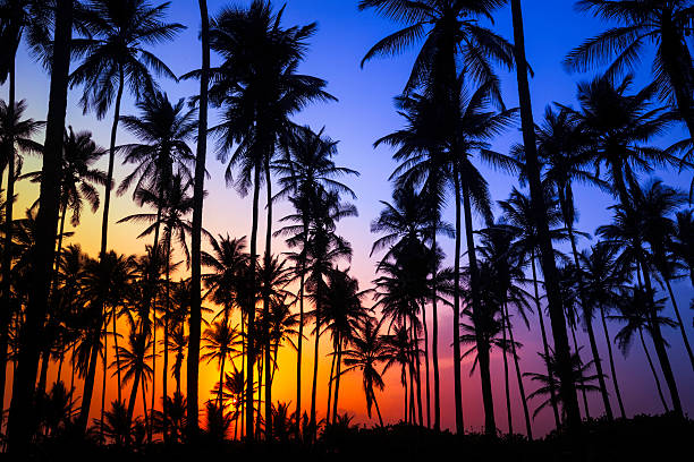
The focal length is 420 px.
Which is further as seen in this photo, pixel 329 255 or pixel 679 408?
pixel 329 255

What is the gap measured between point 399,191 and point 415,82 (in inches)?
483

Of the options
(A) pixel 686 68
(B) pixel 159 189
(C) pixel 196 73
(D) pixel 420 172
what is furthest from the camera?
(B) pixel 159 189

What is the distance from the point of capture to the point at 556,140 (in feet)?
75.5

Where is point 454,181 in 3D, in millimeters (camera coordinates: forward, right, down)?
(19453, 4986, -2295)

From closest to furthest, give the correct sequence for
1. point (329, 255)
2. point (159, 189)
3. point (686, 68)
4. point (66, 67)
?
point (66, 67) → point (686, 68) → point (159, 189) → point (329, 255)

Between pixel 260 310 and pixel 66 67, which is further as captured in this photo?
pixel 260 310

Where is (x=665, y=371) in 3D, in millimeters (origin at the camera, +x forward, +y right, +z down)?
(17828, 13562, 6020)

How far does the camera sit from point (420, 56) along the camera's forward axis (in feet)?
52.1

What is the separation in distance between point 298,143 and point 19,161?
14.2 meters

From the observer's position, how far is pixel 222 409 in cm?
1384

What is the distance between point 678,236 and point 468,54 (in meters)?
21.9

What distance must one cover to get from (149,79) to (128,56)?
1.22m

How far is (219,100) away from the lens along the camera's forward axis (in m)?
19.4

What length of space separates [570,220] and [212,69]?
742 inches

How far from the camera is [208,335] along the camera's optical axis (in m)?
29.6

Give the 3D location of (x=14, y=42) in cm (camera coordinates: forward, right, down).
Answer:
(1557, -1239, -703)

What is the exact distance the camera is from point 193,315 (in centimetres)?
1072

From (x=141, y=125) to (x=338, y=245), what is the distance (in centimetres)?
1428

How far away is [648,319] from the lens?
27.4 metres

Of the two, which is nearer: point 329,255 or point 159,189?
point 159,189

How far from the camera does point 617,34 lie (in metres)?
13.5

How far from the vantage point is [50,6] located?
1664cm
